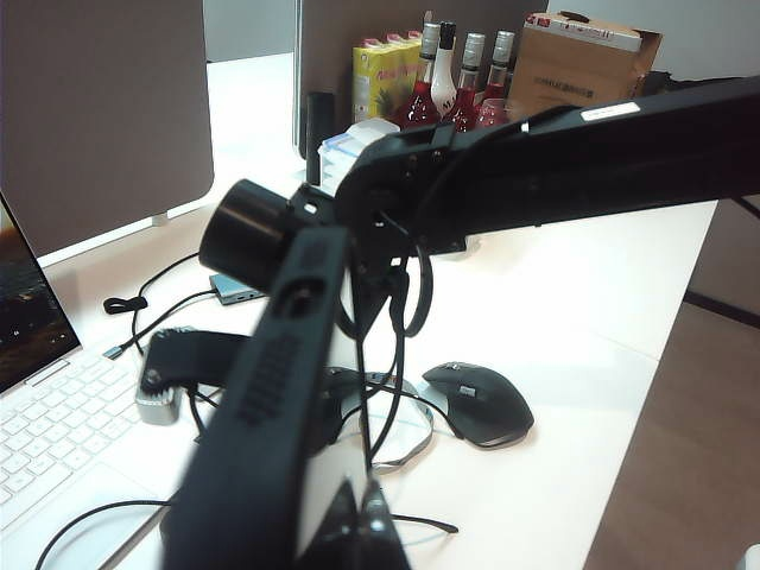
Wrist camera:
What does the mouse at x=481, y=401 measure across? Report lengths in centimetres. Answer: Close to 10 centimetres.
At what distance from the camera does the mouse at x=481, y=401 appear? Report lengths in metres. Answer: The depth is 0.54 metres.
